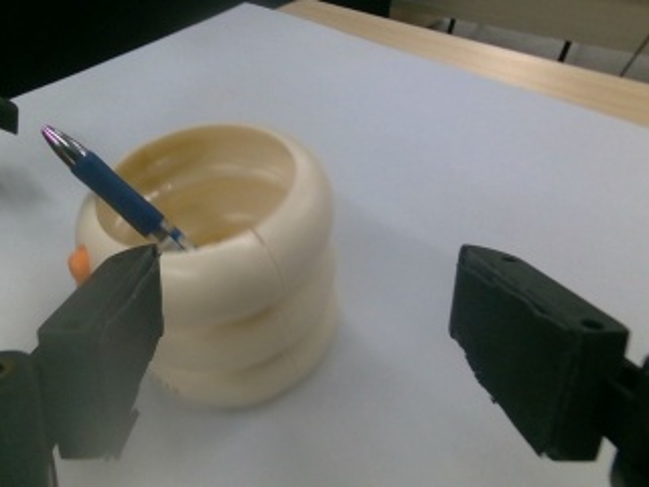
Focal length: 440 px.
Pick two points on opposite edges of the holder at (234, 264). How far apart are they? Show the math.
Actual span ~ 12.4 cm
Edges: (214, 126), (261, 402)
Apparent span = sqrt((261 - 214)**2 + (402 - 126)**2) = 280 px
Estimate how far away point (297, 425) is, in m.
0.196
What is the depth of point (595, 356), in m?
0.065
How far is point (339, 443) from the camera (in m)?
0.188
